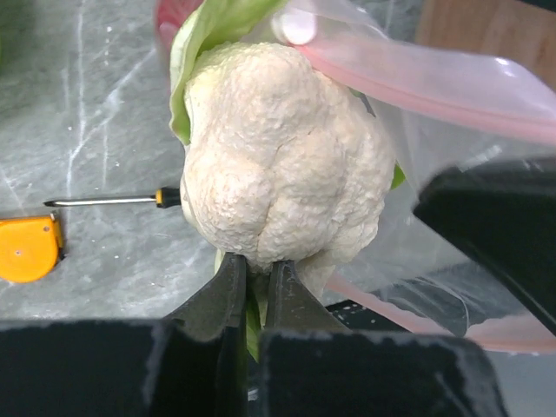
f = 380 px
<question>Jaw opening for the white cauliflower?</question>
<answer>7.7 centimeters.</answer>
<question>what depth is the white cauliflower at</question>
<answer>11.5 centimeters.</answer>
